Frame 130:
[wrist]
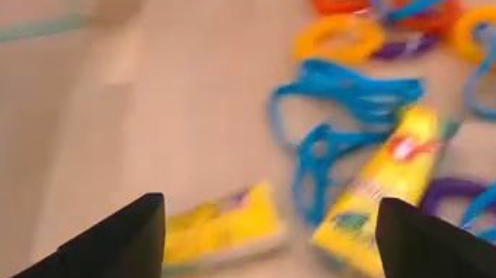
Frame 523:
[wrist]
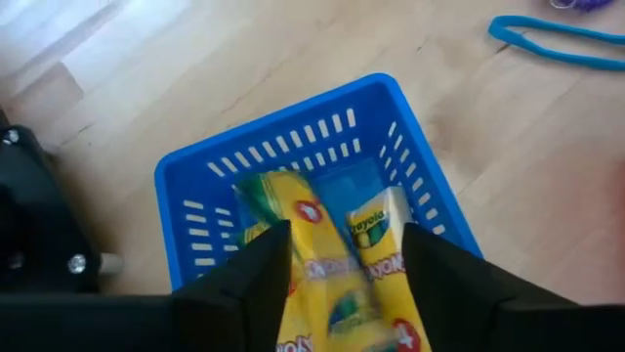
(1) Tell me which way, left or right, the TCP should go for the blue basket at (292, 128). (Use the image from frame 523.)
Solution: For the blue basket at (292, 128), it's left.
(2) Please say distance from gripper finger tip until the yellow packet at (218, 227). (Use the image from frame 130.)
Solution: Something like 123 mm.
